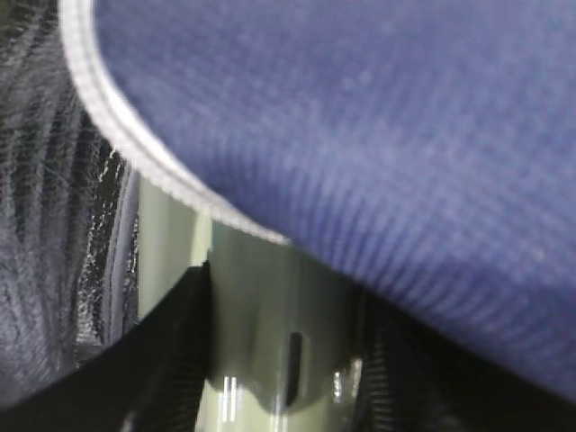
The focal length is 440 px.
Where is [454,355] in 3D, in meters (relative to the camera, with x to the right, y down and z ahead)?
(0.028, 0.026, 0.076)

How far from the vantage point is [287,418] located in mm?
98

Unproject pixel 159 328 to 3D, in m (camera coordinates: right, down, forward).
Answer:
(-0.025, 0.025, 0.084)

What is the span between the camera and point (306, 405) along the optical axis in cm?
9.8

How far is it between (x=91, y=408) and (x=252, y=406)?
0.158 ft

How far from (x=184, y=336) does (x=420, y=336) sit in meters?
0.045

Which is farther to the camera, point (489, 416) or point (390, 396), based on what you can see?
point (390, 396)

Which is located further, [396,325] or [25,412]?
[396,325]

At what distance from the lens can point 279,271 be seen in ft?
0.313

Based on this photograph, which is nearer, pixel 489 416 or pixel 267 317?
pixel 489 416

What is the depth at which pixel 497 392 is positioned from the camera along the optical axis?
0.064m

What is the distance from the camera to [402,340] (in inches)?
3.20

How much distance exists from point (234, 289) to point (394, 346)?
1.47 inches

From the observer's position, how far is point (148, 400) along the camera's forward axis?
6.5 centimetres

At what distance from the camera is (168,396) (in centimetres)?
7.5

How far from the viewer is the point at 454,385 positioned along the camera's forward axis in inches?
2.61

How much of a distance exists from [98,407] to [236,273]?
0.144 feet

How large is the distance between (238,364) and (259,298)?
17 millimetres

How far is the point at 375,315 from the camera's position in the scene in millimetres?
98

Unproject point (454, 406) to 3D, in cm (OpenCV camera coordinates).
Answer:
(2.2, 2.8, 6.0)

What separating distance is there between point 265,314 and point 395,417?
1.29 inches
